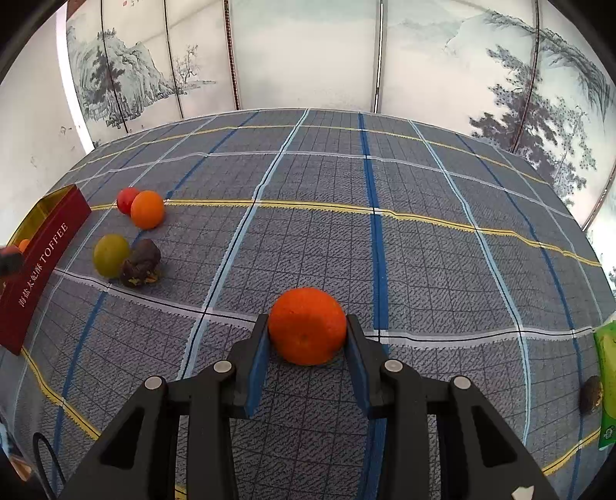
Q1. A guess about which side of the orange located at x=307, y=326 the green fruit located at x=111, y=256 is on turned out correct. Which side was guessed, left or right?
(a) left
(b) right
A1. a

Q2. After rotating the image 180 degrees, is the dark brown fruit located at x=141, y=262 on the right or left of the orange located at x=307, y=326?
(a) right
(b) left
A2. a

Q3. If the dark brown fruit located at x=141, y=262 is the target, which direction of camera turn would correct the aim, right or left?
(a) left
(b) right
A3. a

